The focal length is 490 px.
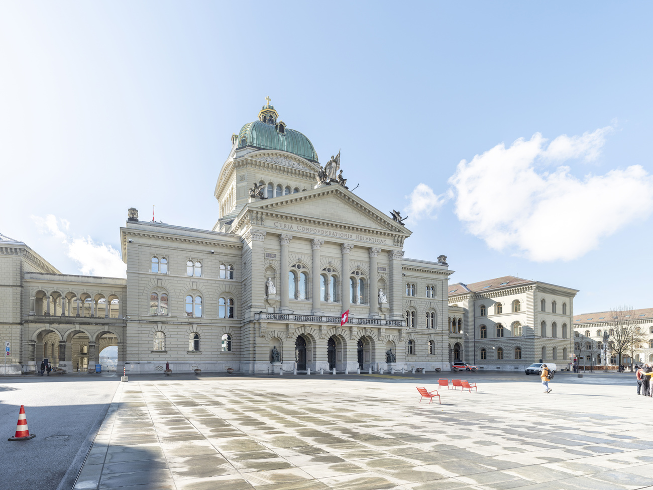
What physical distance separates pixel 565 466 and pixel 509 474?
163 cm

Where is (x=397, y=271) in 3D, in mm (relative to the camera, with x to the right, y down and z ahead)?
(8932, 3369, 62281)

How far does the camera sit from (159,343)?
5331 centimetres

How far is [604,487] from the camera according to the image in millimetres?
9094

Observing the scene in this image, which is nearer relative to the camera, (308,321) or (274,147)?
(308,321)

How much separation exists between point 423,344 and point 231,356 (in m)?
29.5

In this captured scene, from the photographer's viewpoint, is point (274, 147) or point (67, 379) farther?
point (274, 147)

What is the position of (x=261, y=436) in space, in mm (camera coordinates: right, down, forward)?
(-1796, 5297, 13586)

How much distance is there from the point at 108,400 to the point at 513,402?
19689mm

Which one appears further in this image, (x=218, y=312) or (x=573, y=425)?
(x=218, y=312)

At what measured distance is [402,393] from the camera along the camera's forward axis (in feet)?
92.3

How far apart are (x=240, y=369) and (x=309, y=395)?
30.4 meters

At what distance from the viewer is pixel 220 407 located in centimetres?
2023

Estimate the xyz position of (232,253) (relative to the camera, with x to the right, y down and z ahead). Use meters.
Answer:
(-11.06, 1.01, 58.09)

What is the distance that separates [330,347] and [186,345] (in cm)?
1688

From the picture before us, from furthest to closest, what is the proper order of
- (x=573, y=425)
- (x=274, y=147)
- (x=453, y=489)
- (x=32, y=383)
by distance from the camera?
(x=274, y=147), (x=32, y=383), (x=573, y=425), (x=453, y=489)

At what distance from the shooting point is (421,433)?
14.5m

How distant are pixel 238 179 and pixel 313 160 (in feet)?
40.8

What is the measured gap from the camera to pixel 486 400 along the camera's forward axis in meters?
25.2

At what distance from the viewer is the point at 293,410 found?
63.6ft

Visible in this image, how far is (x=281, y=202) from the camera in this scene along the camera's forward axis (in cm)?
5488

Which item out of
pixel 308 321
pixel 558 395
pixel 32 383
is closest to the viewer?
pixel 558 395

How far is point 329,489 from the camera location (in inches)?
346
